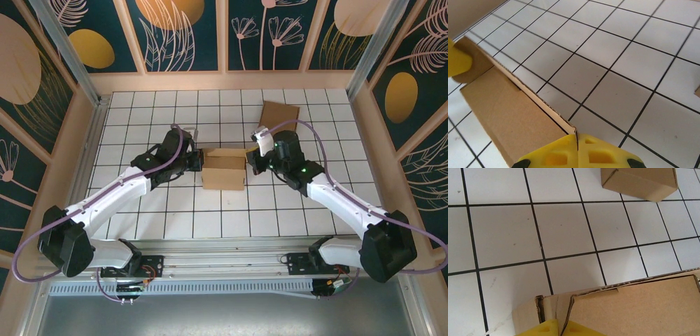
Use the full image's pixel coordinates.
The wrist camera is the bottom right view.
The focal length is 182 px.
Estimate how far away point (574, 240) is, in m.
0.316
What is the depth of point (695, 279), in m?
0.164
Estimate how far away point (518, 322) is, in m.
0.220
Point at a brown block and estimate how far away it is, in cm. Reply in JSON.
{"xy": [639, 173], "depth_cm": 34.2}
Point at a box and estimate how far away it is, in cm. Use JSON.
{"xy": [639, 312], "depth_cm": 13.5}
